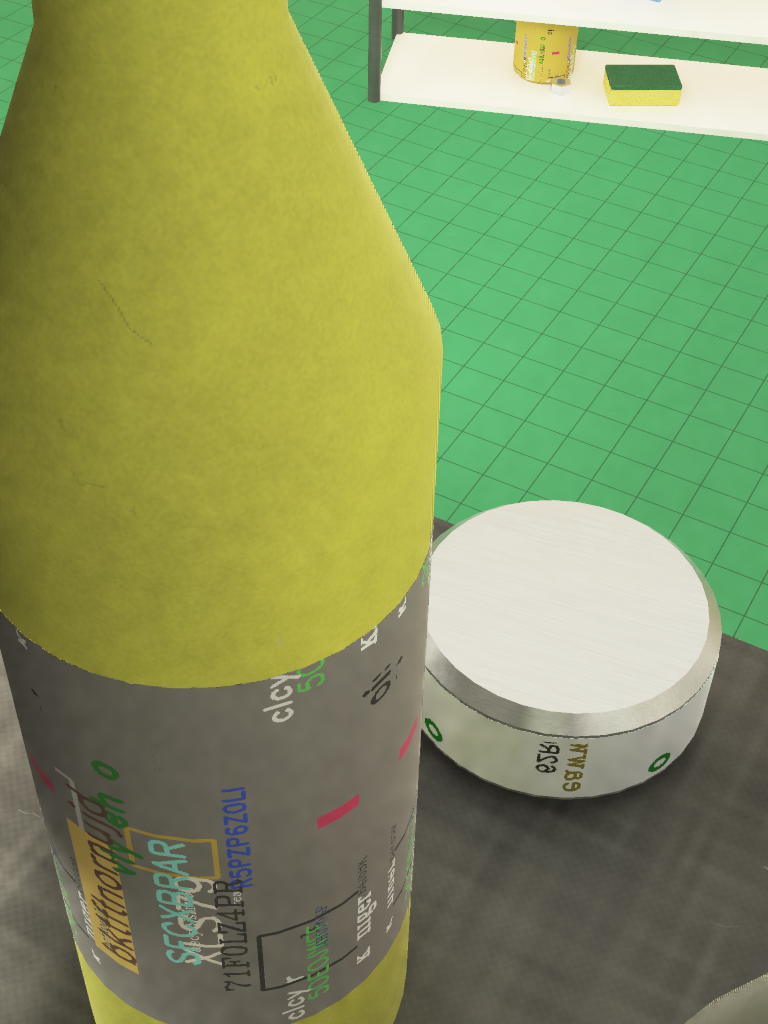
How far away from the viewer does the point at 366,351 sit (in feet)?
0.646

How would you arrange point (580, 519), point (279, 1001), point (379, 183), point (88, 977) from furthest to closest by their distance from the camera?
point (379, 183)
point (580, 519)
point (88, 977)
point (279, 1001)

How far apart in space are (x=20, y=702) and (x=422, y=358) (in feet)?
0.308

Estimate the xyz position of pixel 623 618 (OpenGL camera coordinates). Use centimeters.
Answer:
(6.3, -2.8, -38.3)

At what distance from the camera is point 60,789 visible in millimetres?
251

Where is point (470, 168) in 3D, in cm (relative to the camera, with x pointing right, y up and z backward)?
(11.0, 43.8, -184.8)

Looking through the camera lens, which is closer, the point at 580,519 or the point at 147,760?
the point at 147,760

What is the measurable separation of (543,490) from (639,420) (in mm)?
153

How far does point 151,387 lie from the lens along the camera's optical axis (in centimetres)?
18.6

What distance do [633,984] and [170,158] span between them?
246 millimetres

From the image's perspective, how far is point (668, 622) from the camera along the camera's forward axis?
15.05 inches

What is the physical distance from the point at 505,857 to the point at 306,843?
0.130 metres

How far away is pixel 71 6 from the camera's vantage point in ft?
0.554

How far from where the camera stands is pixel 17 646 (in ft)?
0.752

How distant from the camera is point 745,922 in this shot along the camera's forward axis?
358 mm

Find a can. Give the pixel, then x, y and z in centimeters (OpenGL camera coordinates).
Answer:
(565, 649), at (4.7, -3.6, -37.5)

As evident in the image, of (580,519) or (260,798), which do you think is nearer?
(260,798)

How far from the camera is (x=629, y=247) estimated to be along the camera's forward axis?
67.94 inches
